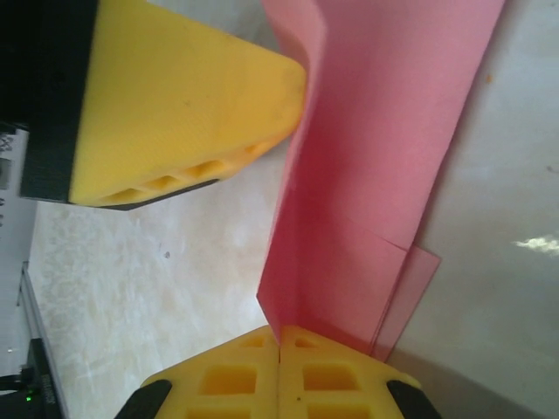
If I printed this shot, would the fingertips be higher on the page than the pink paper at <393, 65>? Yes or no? No.
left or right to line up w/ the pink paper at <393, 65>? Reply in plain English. With respect to the fingers, the pink paper at <393, 65> is located on the right.
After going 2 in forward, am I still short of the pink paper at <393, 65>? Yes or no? no
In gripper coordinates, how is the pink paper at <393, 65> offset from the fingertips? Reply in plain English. The fingertips will meet the pink paper at <393, 65> after a gripper-frame move of 1.1 in right, 2.7 in up and 0.8 in forward.
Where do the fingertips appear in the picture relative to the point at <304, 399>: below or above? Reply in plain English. The fingertips appear above the point at <304, 399> in the picture.
